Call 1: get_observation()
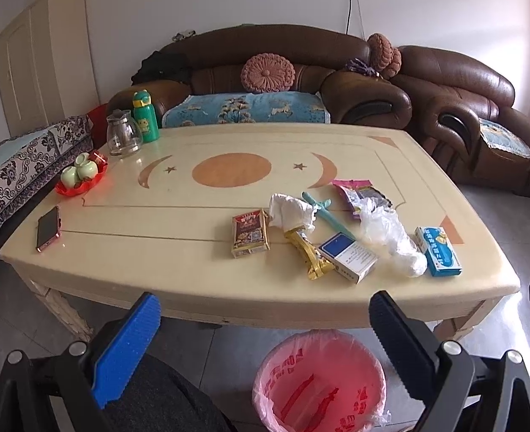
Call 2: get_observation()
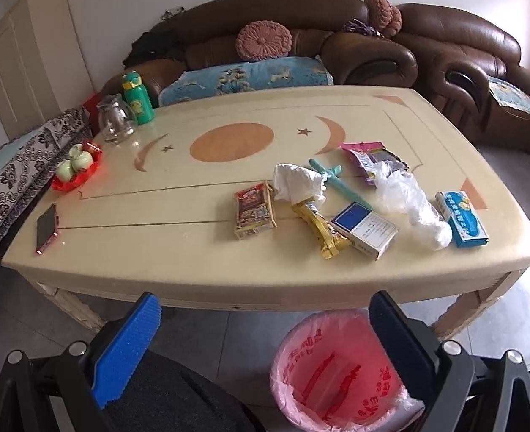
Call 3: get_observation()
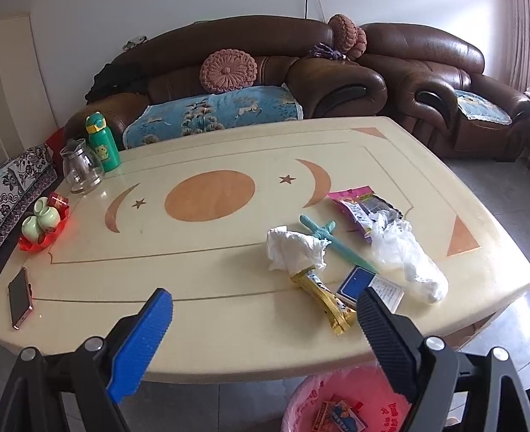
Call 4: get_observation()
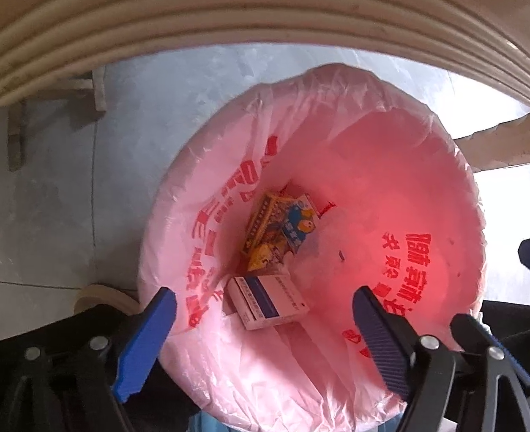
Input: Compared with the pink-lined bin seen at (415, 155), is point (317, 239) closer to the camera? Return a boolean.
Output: False
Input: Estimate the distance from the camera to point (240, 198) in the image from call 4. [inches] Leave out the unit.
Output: 9.2
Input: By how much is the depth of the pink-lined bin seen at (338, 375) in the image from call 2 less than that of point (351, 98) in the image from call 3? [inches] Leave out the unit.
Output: 23.0
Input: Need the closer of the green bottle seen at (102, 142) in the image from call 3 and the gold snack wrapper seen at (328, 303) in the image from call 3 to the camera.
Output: gold snack wrapper
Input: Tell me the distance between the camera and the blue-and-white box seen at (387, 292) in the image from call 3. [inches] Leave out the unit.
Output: 12.5
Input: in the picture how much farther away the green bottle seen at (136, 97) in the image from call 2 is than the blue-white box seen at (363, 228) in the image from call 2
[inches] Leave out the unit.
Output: 16.5
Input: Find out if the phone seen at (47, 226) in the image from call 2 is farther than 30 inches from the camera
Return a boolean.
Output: False
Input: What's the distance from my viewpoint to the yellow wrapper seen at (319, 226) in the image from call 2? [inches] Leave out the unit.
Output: 13.5
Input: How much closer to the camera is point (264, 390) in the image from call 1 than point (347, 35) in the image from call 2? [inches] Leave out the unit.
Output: 29.4
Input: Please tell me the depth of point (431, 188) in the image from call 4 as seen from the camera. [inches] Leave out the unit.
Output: 7.4
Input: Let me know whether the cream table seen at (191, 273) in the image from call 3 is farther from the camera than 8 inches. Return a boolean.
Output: True
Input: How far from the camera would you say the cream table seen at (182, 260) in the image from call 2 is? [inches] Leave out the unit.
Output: 14.7
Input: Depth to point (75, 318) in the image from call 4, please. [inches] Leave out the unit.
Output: 8.7
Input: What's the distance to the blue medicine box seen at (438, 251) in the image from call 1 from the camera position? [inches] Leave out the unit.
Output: 15.0
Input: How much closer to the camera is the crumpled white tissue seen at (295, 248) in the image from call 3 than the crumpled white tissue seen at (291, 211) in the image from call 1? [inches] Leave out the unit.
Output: 3.2
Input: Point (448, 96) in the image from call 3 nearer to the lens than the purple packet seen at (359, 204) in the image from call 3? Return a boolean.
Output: False
